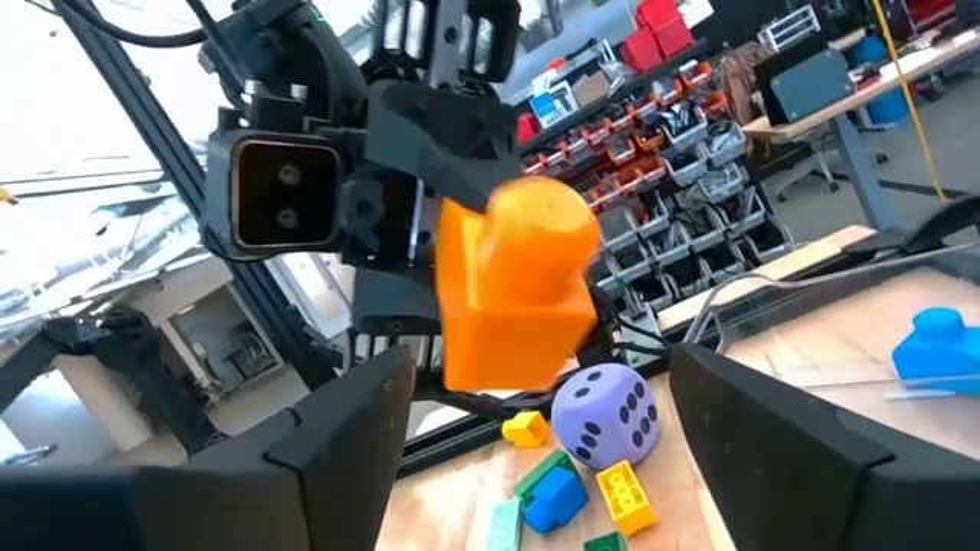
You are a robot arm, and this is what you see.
[request] Would the gripper need to travel left to come in line with the green brick at (556, 459), which stays still?
[A] Yes
[B] No
[reply] B
[request] If we want the gripper farther from the purple die at (604, 410), do we nudge it right or left?
[A] left
[B] right
[reply] A
[request] would the gripper's fingertips end up beyond the green brick at (556, 459) after going 15 cm forward?
[A] No
[B] Yes
[reply] A
